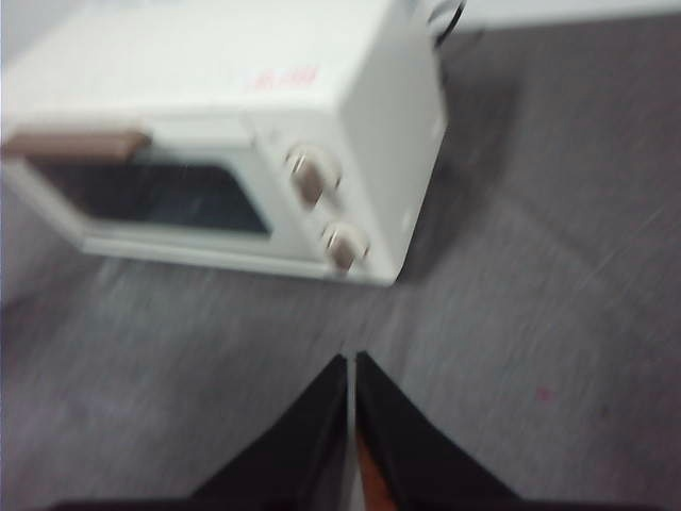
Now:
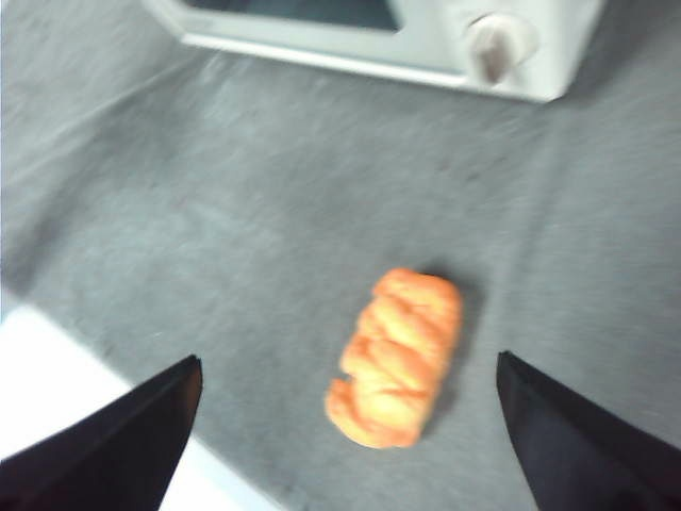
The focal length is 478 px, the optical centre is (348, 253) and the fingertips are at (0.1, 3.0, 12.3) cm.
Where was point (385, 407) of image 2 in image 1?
out of view
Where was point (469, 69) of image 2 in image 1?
[327, 264]
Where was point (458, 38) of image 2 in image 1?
[315, 240]
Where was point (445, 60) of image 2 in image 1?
[309, 256]
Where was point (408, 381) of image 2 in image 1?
out of view
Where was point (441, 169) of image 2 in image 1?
[315, 339]
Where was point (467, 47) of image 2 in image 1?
[322, 247]
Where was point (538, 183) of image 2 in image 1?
[393, 345]
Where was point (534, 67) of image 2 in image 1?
[373, 260]
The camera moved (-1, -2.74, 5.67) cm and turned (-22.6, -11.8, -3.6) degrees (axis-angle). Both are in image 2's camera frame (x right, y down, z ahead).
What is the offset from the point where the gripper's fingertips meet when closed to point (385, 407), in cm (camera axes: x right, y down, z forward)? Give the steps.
Same point in image 1: out of view, so can't triangulate
Depth by eye: about 27.2 cm
Right of the camera = (x - centre x) * depth / focal length = (385 - 348) * 27.2 / 478 = 2.1 cm
Down from the camera = (y - centre y) * depth / focal length = (407 - 253) * 27.2 / 478 = 8.8 cm
Offset = (right, down, depth) - fingertips = (2.1, 8.8, 27.2) - (0.1, 3.0, 12.3) = (2.0, 5.8, 14.9) cm
Would closing now pinch that exact spot? no
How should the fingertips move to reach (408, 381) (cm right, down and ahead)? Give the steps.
Same point in image 1: out of view, so can't triangulate
Depth by eye: about 27.3 cm
Right of the camera = (x - centre x) * depth / focal length = (408 - 348) * 27.3 / 478 = 3.4 cm
Down from the camera = (y - centre y) * depth / focal length = (381 - 253) * 27.3 / 478 = 7.3 cm
Offset = (right, down, depth) - fingertips = (3.4, 7.3, 27.3) - (0.1, 3.0, 12.3) = (3.3, 4.3, 15.0) cm
Would closing now pinch that exact spot? no
